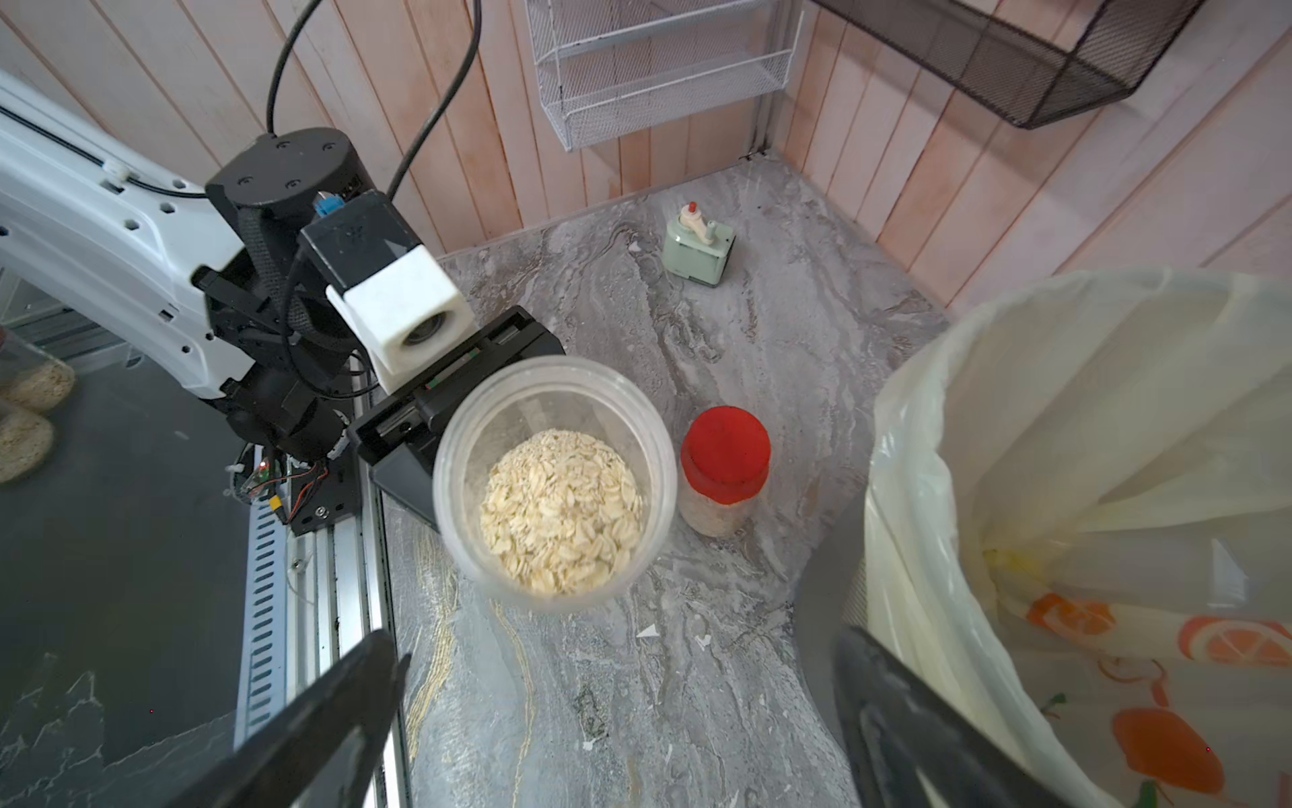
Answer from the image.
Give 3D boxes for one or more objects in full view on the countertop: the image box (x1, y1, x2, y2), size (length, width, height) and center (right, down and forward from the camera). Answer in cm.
- small green box: [662, 215, 735, 287]; [8.6, 4.9, 6.8]; [6.9, -18.6, 60.7] cm

